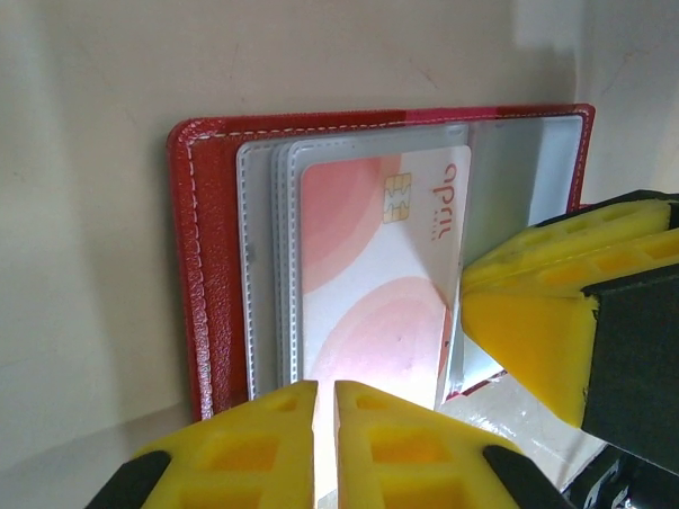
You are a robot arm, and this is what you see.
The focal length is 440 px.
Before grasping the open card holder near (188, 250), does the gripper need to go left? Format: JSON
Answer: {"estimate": true}
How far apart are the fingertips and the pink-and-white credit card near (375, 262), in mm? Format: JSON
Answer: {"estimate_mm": 34}
